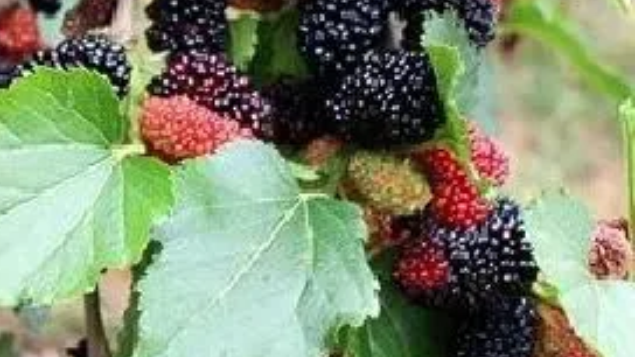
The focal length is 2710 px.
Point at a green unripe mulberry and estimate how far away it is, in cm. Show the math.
Position in the image: (388, 183)
Edges: (349, 166), (428, 201)
Apparent size = √((428 − 349)² + (201 − 166)²) = 86 px
Real size ≈ 1.6 cm
Depth = focal length × real size / apparent size = 2710 × 1.6 / 86 = 50.4 cm
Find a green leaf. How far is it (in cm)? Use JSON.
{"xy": [24, 199], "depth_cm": 46.0}
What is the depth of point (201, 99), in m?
0.49
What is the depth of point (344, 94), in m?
0.49
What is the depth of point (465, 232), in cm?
48.1
